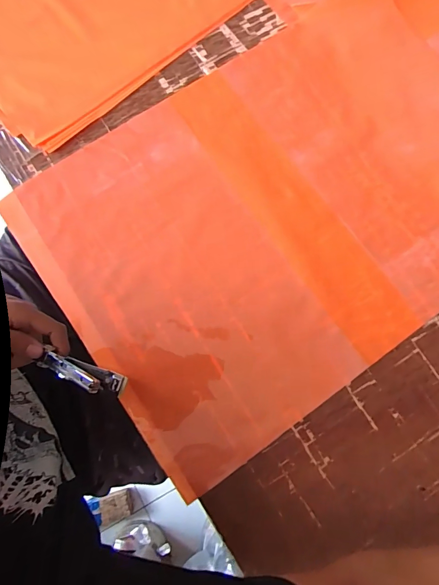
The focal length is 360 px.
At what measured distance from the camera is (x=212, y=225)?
38.3 cm

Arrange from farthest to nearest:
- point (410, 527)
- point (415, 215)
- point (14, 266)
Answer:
point (14, 266) > point (415, 215) > point (410, 527)

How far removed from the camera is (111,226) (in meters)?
0.38

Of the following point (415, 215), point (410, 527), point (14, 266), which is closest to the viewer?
point (410, 527)

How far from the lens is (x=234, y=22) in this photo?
430 millimetres

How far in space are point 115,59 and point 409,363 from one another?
0.47 meters

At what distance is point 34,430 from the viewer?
0.39 m

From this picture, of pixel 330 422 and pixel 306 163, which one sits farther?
pixel 306 163

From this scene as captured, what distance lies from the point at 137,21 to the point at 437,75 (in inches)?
14.02

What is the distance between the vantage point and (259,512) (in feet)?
1.10

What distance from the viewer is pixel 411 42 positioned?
42.1 cm

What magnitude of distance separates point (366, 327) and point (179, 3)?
0.43 m

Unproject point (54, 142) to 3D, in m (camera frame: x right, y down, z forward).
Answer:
(-0.179, -0.163, 0.391)

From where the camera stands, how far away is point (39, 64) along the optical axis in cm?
41.2

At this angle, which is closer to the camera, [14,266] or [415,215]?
[415,215]

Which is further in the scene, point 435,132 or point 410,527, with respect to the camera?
point 435,132

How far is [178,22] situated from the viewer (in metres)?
0.42

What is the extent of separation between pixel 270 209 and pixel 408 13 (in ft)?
0.97

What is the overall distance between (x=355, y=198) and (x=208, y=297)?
0.19 m

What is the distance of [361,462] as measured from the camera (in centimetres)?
34.7

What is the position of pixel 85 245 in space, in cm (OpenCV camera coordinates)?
(-14.1, -5.0, 37.7)

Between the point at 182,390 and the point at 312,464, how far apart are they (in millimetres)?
144

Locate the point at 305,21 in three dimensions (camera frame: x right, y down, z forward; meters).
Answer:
(0.104, -0.326, 0.431)
